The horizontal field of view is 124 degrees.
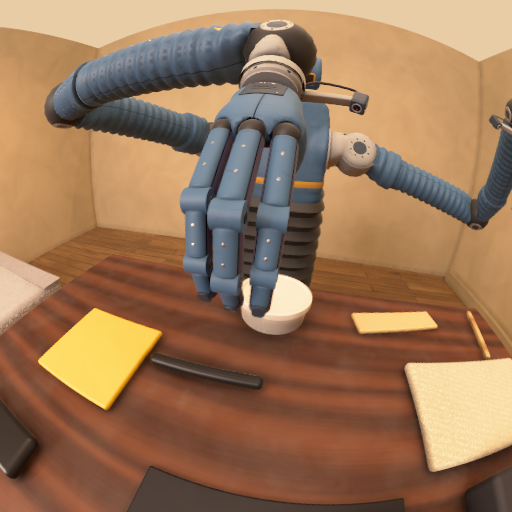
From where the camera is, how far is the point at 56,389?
0.17 metres

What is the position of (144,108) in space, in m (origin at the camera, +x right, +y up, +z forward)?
(-0.281, 0.372, 0.472)

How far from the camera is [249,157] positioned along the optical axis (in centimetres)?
11.6

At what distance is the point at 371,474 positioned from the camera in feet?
0.42

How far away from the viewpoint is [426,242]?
2.17 meters

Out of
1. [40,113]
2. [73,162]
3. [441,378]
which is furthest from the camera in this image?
[73,162]

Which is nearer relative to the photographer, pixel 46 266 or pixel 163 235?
pixel 46 266

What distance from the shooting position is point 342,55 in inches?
63.05

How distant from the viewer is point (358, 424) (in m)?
0.18

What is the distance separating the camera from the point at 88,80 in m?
0.23

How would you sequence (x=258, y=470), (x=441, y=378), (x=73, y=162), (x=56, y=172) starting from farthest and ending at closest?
1. (x=73, y=162)
2. (x=56, y=172)
3. (x=441, y=378)
4. (x=258, y=470)

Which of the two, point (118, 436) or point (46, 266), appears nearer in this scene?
point (118, 436)

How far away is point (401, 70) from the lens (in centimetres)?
151.4

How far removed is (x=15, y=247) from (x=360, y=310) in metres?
3.08

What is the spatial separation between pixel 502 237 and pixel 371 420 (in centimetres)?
243.0

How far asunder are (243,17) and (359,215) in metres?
2.47

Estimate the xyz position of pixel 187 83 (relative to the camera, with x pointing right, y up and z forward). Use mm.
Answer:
(-87, 220, 238)

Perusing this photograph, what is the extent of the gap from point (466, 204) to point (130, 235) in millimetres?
3168

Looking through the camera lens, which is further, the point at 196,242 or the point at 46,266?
the point at 46,266

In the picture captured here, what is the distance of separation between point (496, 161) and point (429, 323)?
1.604ft

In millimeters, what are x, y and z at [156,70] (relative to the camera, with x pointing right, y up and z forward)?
(-126, 235, 217)

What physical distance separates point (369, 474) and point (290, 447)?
80 millimetres

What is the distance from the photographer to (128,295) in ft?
1.15
